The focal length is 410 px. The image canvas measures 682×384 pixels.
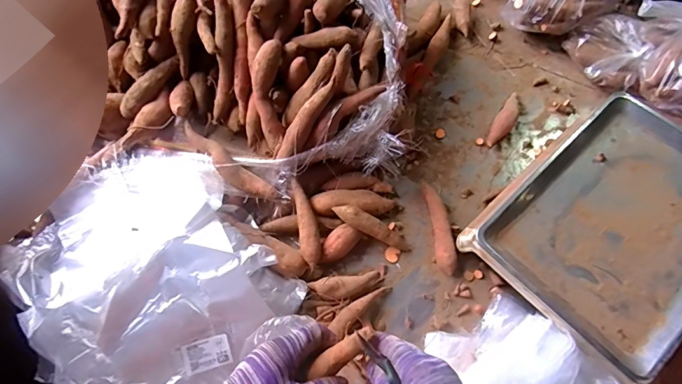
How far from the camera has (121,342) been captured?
20.65 inches

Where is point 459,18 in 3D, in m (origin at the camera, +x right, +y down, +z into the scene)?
(0.225, -0.330, 0.782)

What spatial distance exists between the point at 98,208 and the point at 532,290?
1.963ft

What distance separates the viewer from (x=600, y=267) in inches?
20.37

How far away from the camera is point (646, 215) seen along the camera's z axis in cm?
54.2

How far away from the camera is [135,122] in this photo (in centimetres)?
63.8

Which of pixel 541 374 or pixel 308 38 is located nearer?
pixel 541 374

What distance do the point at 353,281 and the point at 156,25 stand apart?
19.32 inches

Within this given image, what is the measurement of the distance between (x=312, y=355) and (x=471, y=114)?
1.700 ft

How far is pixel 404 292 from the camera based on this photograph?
0.606 metres

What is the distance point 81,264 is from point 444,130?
0.595 m

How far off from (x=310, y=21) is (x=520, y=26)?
1.289 feet

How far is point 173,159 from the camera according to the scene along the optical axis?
65.9cm

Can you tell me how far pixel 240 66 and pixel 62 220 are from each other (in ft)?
1.108

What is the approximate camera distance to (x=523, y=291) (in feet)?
1.762

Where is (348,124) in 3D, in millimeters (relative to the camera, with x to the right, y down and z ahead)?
(11, -96, 594)

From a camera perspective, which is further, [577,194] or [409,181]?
[409,181]

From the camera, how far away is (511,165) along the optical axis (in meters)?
0.681

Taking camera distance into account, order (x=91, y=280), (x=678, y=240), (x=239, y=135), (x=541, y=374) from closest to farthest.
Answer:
(x=541, y=374) < (x=678, y=240) < (x=91, y=280) < (x=239, y=135)

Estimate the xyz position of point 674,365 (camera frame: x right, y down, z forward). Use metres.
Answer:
(0.396, 0.207, 0.490)

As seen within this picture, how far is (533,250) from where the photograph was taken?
0.529 m

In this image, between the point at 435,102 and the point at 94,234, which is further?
the point at 435,102

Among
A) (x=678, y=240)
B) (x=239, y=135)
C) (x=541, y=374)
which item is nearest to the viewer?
(x=541, y=374)
